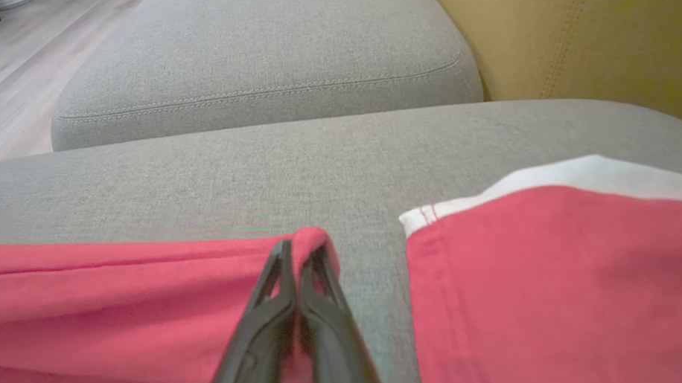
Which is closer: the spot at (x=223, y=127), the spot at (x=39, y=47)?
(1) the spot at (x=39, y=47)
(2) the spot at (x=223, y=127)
(2)
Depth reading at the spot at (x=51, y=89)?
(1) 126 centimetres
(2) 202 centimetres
(1)
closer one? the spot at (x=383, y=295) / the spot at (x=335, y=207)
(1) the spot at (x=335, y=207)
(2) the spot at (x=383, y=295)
(2)
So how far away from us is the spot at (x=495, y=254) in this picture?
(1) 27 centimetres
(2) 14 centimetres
(2)
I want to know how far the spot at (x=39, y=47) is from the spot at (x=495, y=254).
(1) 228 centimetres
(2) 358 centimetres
(1)
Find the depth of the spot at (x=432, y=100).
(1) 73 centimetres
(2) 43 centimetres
(2)
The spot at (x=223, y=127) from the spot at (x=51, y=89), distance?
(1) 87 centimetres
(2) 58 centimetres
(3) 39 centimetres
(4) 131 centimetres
(4)
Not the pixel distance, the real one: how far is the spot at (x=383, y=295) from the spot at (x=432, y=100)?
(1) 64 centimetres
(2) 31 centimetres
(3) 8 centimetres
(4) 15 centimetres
(2)
